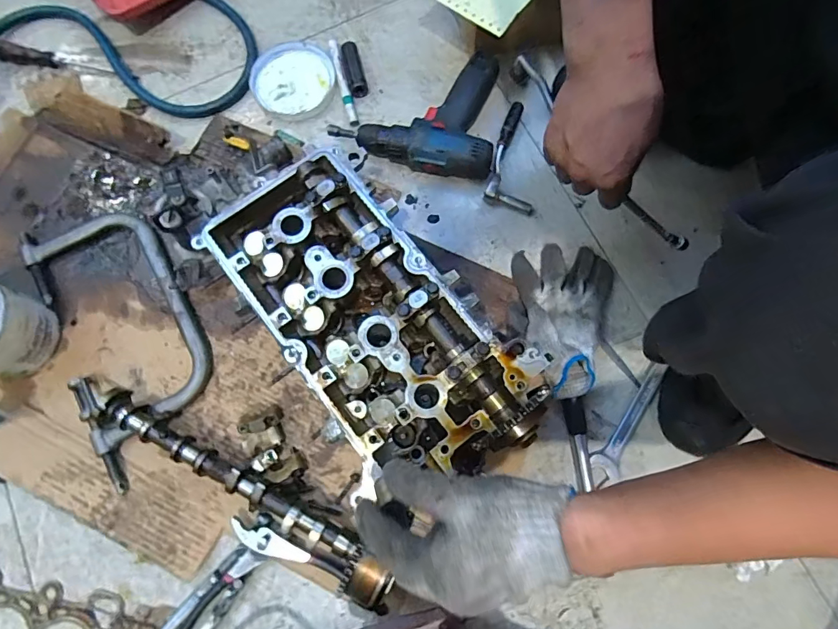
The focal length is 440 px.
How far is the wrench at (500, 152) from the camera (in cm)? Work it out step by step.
Edges: (515, 101), (526, 215)
True span across the view ≈ 15.7 cm
Apparent span = √((526 − 515)² + (215 − 101)²) = 115 px
Distance = focal length × true span ÷ apparent span = 440 × 15.7 ÷ 115 = 60.1 cm
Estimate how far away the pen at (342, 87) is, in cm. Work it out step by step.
Edges: (330, 39), (355, 125)
True span across the view ≈ 13.0 cm
Apparent span = √((355 − 330)² + (125 − 39)²) = 90 px
Distance = focal length × true span ÷ apparent span = 440 × 13.0 ÷ 90 = 63.6 cm
